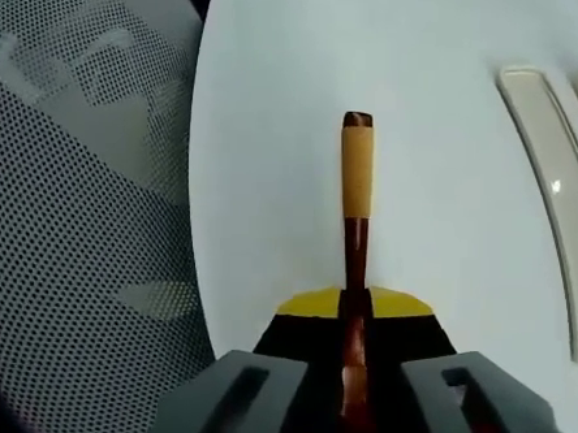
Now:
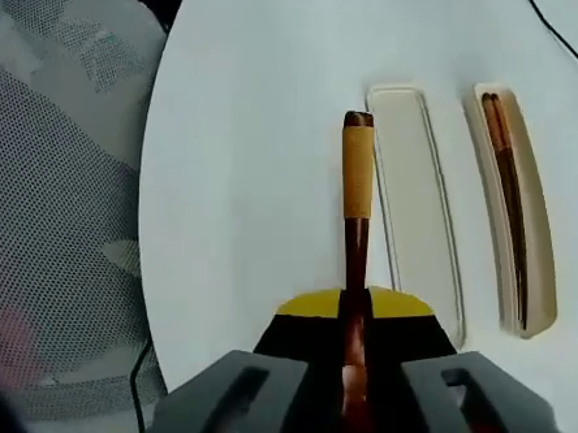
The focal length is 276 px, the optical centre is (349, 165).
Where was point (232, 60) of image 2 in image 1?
[311, 39]
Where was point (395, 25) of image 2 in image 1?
[485, 5]
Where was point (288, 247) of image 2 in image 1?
[459, 280]
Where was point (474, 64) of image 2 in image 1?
[564, 46]
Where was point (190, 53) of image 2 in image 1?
[244, 36]
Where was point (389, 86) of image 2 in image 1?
[511, 68]
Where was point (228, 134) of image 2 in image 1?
[336, 133]
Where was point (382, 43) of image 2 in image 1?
[483, 23]
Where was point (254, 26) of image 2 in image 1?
[327, 3]
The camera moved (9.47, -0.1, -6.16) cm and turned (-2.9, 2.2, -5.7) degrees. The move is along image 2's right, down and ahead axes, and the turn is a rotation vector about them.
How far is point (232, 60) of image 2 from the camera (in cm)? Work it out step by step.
In image 1: (311, 39)
Lens distortion: too large to triangulate
Depth ~ 25.2 cm
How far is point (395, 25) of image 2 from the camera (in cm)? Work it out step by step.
In image 1: (485, 5)
Lens distortion: too large to triangulate
Depth ~ 28.0 cm
